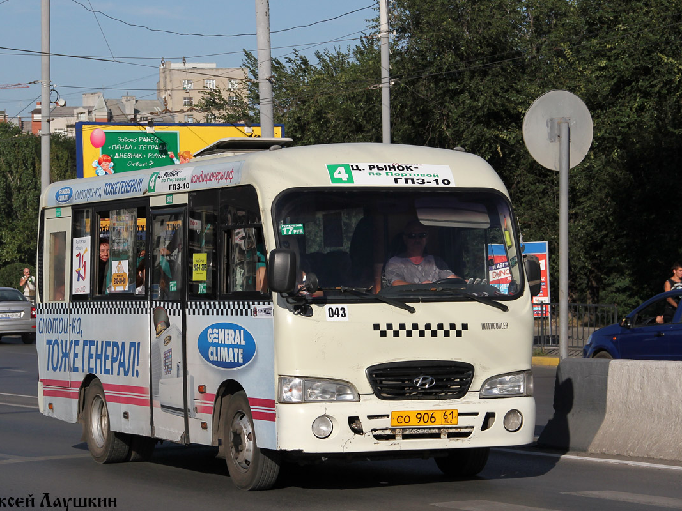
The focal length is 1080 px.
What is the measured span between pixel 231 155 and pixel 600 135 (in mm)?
21863

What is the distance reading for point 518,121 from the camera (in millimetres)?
35707

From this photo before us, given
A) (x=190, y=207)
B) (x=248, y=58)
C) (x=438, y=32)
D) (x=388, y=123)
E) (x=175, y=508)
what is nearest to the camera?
(x=175, y=508)

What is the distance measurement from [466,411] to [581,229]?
23966mm

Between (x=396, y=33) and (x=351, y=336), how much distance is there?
3038 centimetres

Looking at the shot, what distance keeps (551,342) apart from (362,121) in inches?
715

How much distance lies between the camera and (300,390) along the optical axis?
7.69m

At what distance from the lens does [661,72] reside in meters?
27.9

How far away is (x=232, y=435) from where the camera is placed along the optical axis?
842 cm

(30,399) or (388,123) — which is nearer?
(30,399)

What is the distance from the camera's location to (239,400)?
8.32 meters

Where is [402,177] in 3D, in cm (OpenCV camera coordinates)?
(48, -62, 847)

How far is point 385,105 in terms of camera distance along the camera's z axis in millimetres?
27690

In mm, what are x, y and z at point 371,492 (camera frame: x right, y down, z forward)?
(230, 1816, 8254)

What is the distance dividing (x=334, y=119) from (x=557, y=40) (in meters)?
11.5

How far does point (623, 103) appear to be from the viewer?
2920cm

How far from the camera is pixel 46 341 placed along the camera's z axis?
11.8 metres

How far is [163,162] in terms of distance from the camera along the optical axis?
35549mm

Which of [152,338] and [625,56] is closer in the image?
[152,338]

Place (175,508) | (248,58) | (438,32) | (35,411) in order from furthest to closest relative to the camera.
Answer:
(248,58), (438,32), (35,411), (175,508)

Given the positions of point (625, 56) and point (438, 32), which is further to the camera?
point (438, 32)

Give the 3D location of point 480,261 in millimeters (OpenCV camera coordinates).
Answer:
(1094, 48, 8461)

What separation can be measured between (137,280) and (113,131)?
24.9m
